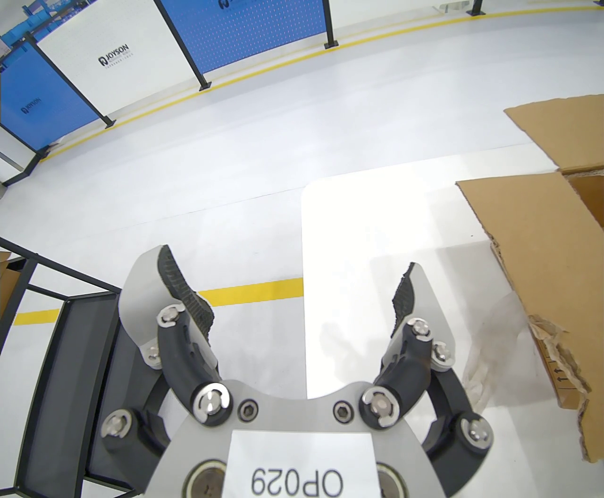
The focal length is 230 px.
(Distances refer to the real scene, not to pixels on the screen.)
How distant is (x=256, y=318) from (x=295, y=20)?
2.634 metres

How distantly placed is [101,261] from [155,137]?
129.7 cm

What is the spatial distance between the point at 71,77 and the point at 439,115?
11.236 ft

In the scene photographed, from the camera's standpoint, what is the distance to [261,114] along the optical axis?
1.834 m

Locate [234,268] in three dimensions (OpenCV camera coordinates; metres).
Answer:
(-0.319, 0.073, 1.229)

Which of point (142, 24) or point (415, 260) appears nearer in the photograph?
point (415, 260)

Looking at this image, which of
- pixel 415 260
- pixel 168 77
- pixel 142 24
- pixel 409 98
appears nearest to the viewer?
pixel 415 260

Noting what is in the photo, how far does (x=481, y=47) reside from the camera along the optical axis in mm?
1610

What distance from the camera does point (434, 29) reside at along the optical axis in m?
1.877

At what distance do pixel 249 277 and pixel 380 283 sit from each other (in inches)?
35.53

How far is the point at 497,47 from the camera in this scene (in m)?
1.566

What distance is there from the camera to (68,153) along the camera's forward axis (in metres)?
2.514

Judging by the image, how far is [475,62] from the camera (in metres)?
1.543

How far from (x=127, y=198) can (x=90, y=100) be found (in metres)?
1.650

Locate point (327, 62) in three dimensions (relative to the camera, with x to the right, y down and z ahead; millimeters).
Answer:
(312, -1756, 1987)

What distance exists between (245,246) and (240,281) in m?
0.209

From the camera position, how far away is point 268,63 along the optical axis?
88.69 inches

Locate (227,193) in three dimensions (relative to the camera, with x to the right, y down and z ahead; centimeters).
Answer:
(-43.6, -41.1, 150.0)

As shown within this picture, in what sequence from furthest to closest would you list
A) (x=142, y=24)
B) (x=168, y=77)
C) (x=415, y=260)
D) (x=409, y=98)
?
1. (x=168, y=77)
2. (x=142, y=24)
3. (x=409, y=98)
4. (x=415, y=260)

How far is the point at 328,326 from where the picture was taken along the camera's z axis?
34.7 cm

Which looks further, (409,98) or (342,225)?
(409,98)

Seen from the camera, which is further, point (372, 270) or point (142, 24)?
point (142, 24)

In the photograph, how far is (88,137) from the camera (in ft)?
8.387
